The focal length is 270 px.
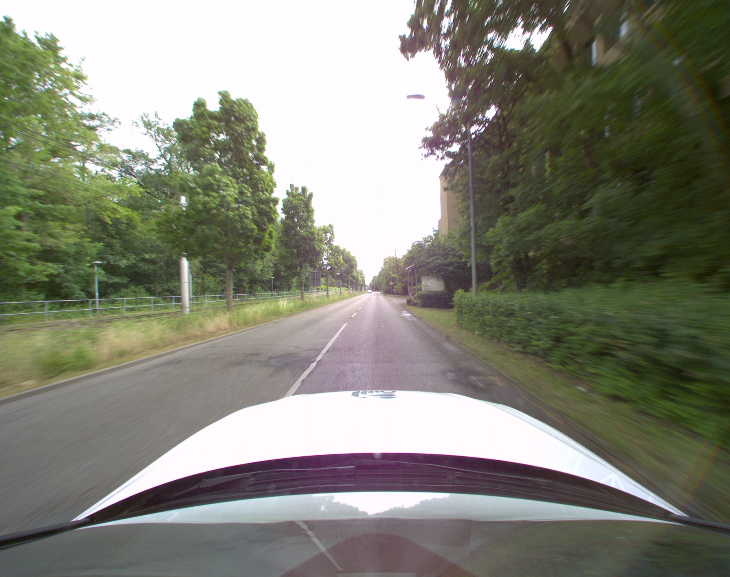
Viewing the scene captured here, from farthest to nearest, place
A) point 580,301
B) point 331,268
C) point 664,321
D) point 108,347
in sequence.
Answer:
point 331,268, point 108,347, point 580,301, point 664,321

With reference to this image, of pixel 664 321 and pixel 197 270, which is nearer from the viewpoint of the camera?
pixel 664 321

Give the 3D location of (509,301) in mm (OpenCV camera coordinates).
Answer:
(3308, 343, 6498)

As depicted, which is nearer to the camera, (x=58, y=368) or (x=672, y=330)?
(x=672, y=330)

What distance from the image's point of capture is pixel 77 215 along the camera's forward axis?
76.1ft

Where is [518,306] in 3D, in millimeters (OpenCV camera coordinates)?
(3168, 414, 5811)

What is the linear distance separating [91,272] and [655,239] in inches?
1159

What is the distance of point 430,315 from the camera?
13.9 metres

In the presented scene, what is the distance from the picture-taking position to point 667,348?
2709 mm

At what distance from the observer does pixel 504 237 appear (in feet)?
20.3

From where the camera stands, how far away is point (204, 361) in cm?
602

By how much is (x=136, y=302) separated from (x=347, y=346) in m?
26.2

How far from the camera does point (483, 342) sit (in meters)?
6.91

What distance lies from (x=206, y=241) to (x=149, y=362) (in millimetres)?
6688

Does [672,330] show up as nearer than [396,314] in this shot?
Yes

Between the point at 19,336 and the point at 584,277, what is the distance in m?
11.7

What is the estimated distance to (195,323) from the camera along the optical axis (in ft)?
31.0

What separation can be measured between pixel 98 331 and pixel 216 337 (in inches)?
113

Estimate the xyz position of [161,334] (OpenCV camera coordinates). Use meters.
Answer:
(-6.05, 1.36, 7.93)

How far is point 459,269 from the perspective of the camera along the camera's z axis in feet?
60.2

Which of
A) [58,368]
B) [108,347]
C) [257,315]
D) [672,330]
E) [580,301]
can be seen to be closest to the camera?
[672,330]

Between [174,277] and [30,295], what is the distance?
10.6 m

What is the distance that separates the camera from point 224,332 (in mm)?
10120
